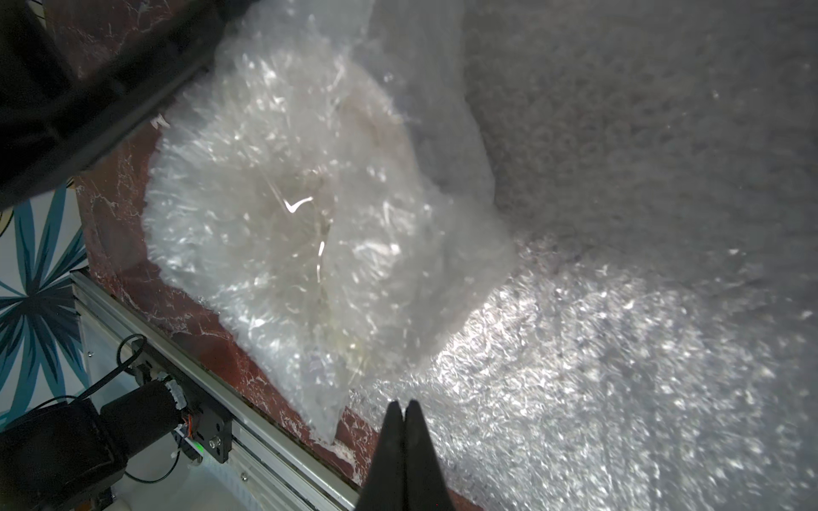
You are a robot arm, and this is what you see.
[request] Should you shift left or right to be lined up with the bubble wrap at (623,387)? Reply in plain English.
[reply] Aligning the TCP with the bubble wrap at (623,387) requires a shift to the right.
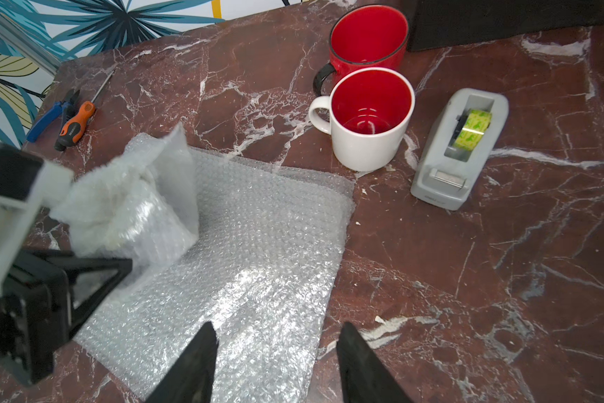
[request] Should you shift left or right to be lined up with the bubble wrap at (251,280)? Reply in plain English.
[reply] Aligning the TCP with the bubble wrap at (251,280) requires a shift to the left.
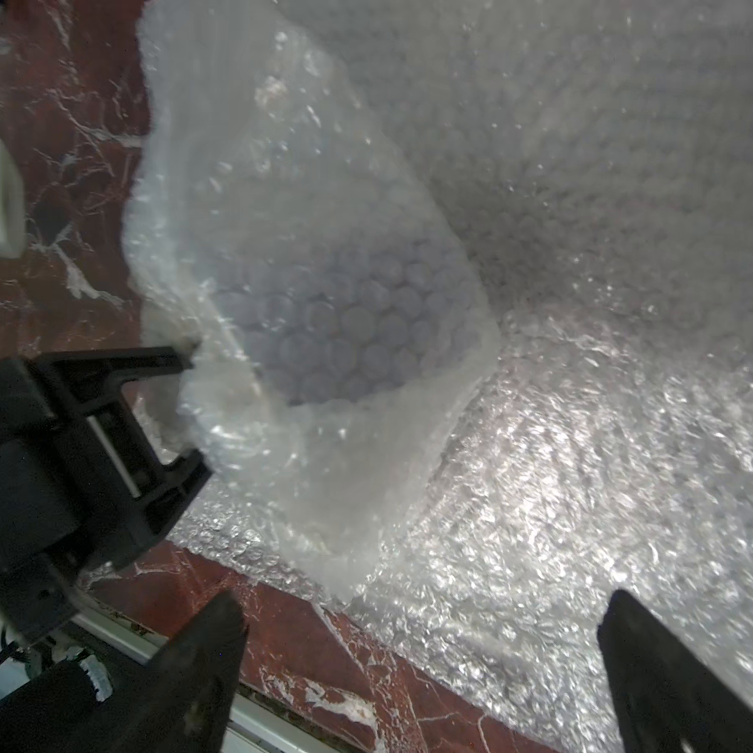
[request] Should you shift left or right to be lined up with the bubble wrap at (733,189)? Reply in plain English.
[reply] Aligning the TCP with the bubble wrap at (733,189) requires a shift to the right.
